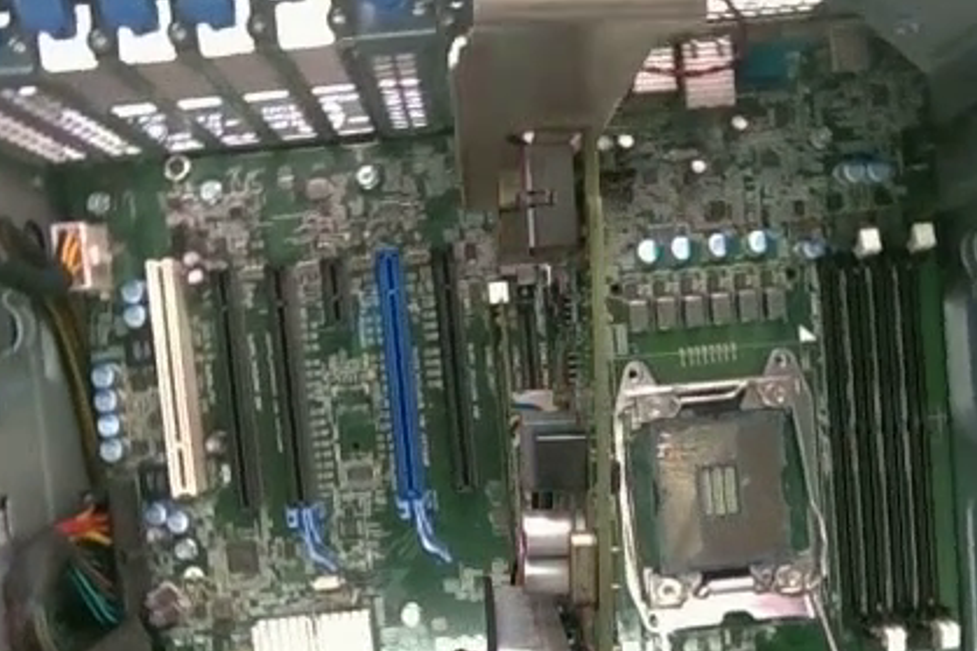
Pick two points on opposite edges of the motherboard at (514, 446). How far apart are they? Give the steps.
Real span: about 31.4 cm
Edges: (111, 482), (945, 409)
Apparent span = sqrt((945 - 111)^2 + (482 - 409)^2) = 837 px
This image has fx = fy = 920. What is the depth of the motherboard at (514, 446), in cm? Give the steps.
Distance from the camera = focal length * real span / apparent span = 920 * 31.4 / 837 = 34.5 cm
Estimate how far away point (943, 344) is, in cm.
34.8
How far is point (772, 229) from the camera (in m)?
0.343
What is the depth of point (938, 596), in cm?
35.0
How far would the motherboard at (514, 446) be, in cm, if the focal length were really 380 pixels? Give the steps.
Distance from the camera = focal length * real span / apparent span = 380 * 31.4 / 837 = 14.3 cm
